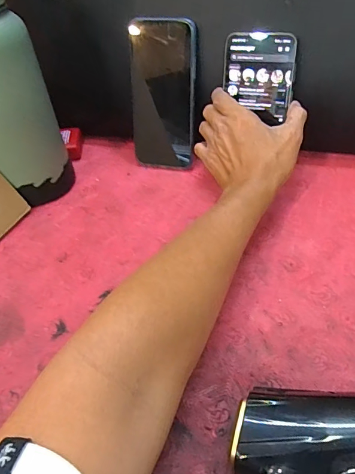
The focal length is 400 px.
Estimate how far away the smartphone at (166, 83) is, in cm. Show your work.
Edges: (161, 17), (161, 167)
Actual size parallel to the image plane ≈ 18.0 cm
Size in the image = 167 − 17 = 150 px
Depth = focal length × actual size / size in the image = 400 × 18.0 / 150 = 48.0 cm
